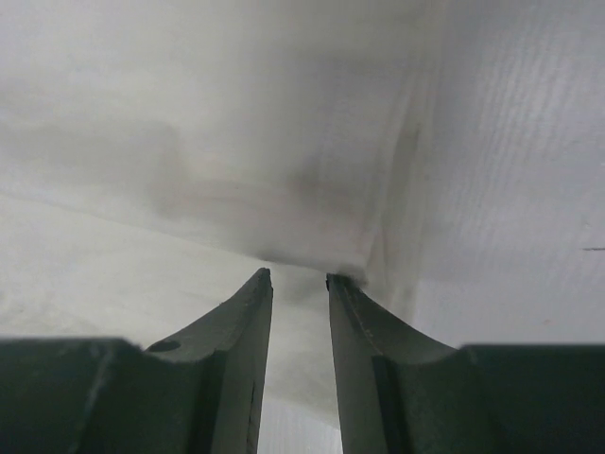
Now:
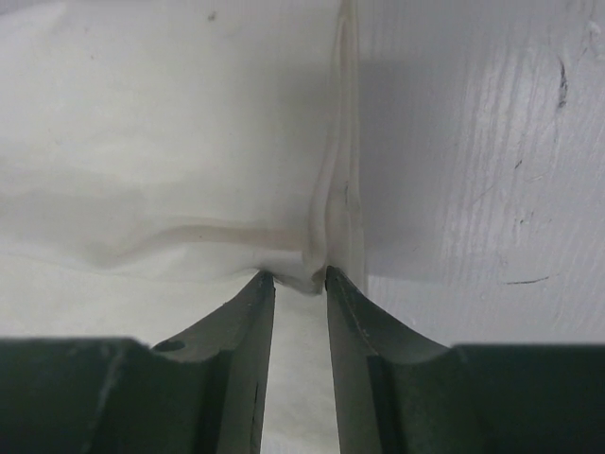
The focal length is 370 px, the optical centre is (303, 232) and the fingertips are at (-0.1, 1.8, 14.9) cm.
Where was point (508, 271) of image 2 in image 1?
[590, 235]
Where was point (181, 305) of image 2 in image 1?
[208, 263]
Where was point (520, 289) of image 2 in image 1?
[600, 257]
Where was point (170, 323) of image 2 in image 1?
[193, 282]
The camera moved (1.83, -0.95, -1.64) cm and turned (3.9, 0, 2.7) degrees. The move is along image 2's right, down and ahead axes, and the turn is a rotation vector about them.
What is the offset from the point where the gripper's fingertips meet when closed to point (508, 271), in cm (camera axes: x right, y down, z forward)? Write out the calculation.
Match in image 1: (590, 235)
Lens distortion: small
Corrected for the turn = (590, 235) rotated by (-3.9, 0, -2.7) degrees = (591, 247)
Parallax in x = 591 - 508 = 83 px
Pixels from centre = 591 - 303 = 288 px
Depth = (focal length * move right - pixels from centre * move ahead) / parallax = (370 * 1.83 - 288 * (-1.64)) / 83 = (677.1 - (-472.32)) / 83 = 1149.42 / 83 = 13.8 cm
Right of the camera = (x - centre x) * depth / focal length = (508 - 303) * 13.8 / 370 = 7.6 cm
Down from the camera = (y - centre y) * depth / focal length = (271 - 232) * 13.8 / 370 = 1.5 cm
From the fingertips = (right, down, depth) - fingertips = (7.6, 1.5, 13.8) - (-0.1, 1.8, 14.9) = (7.7, -0.3, -1.1) cm
Would the fingertips close on that exact spot? no
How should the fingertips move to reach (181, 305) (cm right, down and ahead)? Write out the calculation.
Match in image 1: (208, 263)
Lens distortion: small
Corrected for the turn = (208, 263) rotated by (-3.9, 0, -2.7) degrees = (209, 293)
Parallax in x = 209 - 181 = 28 px
Pixels from centre = 209 - 303 = -94 px
Depth = (focal length * move right - pixels from centre * move ahead) / parallax = (370 * 1.83 - (-94) * (-1.64)) / 28 = (677.1 - 154.16) / 28 = 522.94 / 28 = 18.7 cm
Right of the camera = (x - centre x) * depth / focal length = (181 - 303) * 18.7 / 370 = -6.2 cm
Down from the camera = (y - centre y) * depth / focal length = (305 - 232) * 18.7 / 370 = 3.7 cm
From the fingertips = (right, down, depth) - fingertips = (-6.2, 3.7, 18.7) - (-0.1, 1.8, 14.9) = (-6.1, 1.9, 3.8) cm
Would the fingertips close on that exact spot? no
